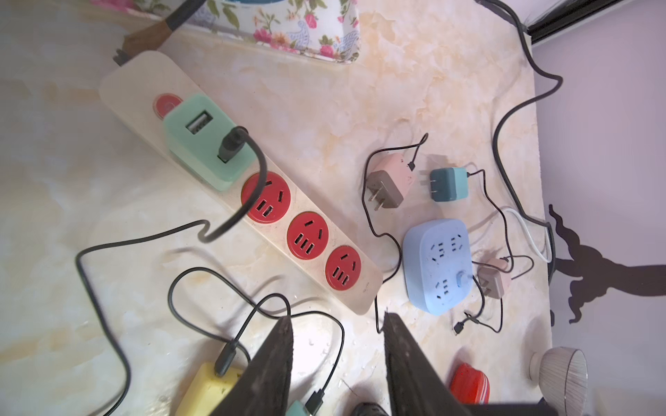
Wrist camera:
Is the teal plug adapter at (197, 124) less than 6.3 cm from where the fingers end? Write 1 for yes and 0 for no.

0

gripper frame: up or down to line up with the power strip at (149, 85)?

up

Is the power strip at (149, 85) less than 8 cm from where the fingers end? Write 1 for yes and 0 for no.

0

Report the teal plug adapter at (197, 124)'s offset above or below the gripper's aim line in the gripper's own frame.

6.8 cm up

